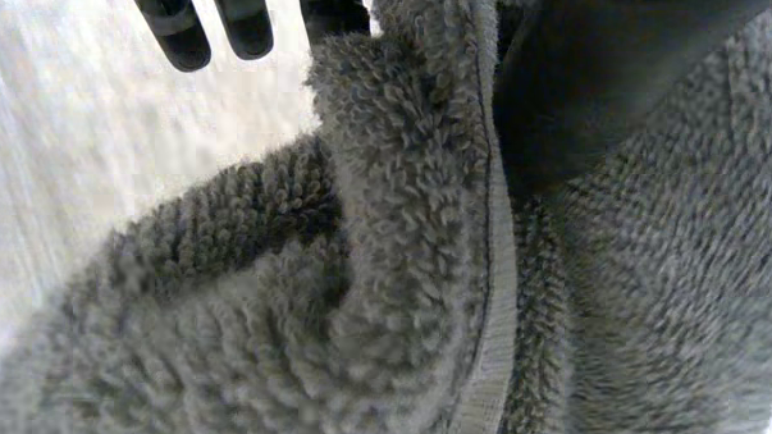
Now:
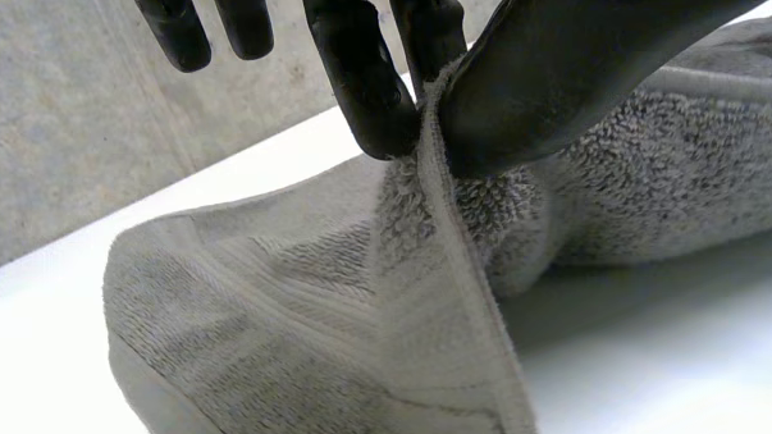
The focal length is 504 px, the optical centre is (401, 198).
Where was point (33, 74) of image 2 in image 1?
out of view
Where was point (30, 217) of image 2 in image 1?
out of view
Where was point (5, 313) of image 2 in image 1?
out of view
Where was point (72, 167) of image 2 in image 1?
out of view
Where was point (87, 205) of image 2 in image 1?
out of view
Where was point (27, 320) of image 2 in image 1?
out of view
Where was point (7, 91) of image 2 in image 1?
out of view
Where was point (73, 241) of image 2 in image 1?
out of view
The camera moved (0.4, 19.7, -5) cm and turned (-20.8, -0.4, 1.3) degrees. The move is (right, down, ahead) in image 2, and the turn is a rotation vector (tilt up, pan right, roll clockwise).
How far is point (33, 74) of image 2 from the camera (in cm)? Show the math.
Match in image 1: out of view, so can't triangulate
Depth ≈ 57.0 cm
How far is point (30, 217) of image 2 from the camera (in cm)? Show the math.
Match in image 1: out of view, so can't triangulate
Depth ≈ 58.2 cm
